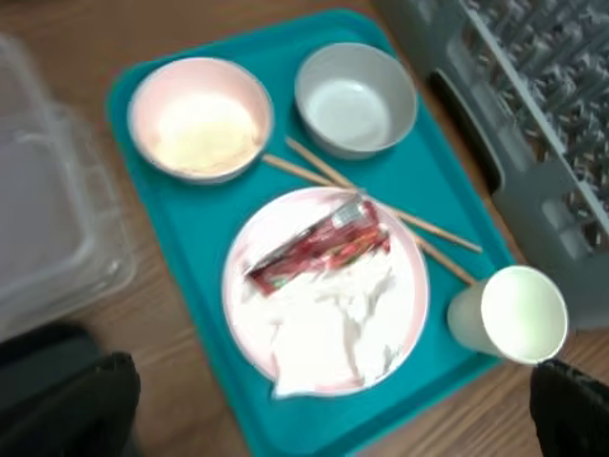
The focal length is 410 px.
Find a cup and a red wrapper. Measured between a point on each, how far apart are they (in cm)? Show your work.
Cup: pixel (508, 317), depth ~ 33.1 cm
Red wrapper: pixel (348, 235), depth ~ 37.2 cm
Difference across the image ~ 14.3 cm
Depth difference = 37.2 - 33.1 = 4.1 cm
Distance = sqrt(difference across the image**2 + depth difference**2) = sqrt(14.3**2 + 4.1**2) = 14.9 cm
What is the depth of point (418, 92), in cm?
44.9
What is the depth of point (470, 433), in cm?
38.1
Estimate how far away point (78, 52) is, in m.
0.412
